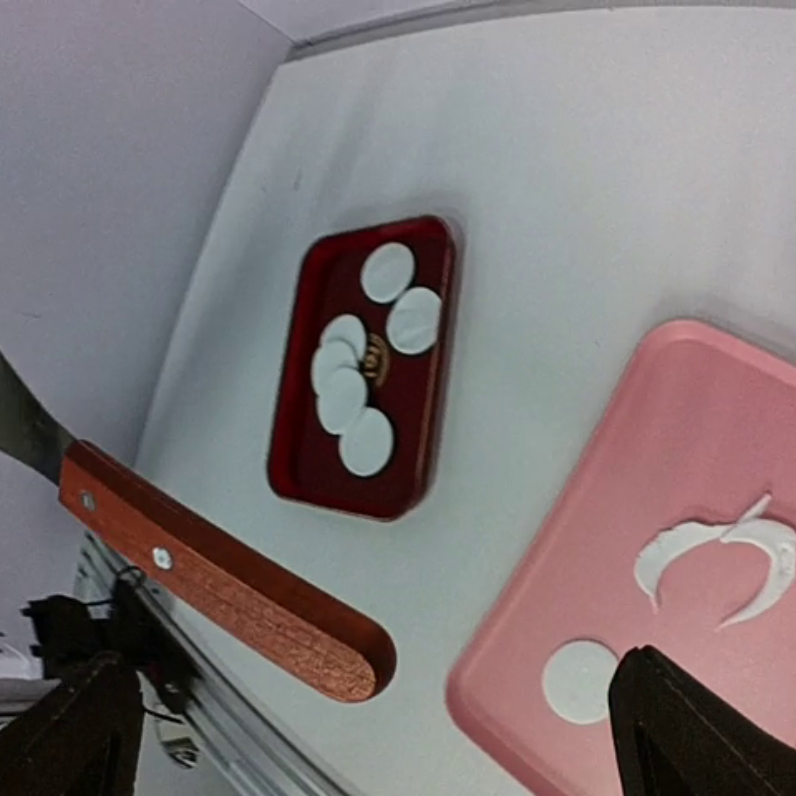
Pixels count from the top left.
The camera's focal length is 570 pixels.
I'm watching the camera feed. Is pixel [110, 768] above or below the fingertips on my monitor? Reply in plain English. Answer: Pixel [110, 768] appears below the fingertips in the shot.
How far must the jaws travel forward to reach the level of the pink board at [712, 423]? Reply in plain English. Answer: The pink board at [712, 423] lies ahead of the gripper tips, along the gripper axis, by 0.196 metres.
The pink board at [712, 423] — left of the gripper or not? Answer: no
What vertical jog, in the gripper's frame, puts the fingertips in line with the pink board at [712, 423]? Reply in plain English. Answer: For the arm to point straight at the pink board at [712, 423], its up/down shift in the tool frame is 0.056 metres down.
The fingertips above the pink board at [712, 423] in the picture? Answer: No.
